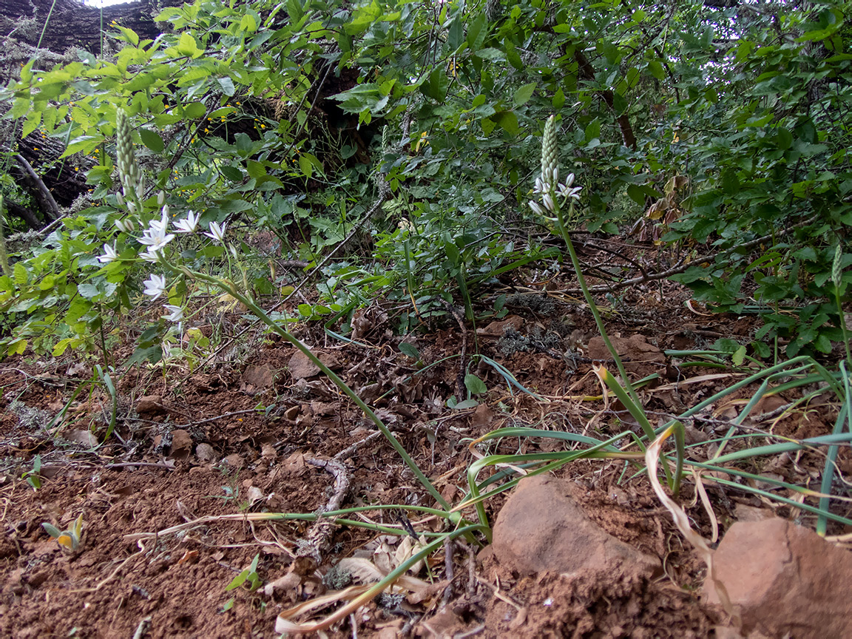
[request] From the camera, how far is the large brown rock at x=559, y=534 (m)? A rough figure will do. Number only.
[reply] 0.49
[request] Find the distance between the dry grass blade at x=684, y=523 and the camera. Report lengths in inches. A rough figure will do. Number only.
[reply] 16
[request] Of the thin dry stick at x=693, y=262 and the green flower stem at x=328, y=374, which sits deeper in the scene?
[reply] thin dry stick
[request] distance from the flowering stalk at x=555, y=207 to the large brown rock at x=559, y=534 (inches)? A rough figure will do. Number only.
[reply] 12
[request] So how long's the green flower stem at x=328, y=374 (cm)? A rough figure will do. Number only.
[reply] 36
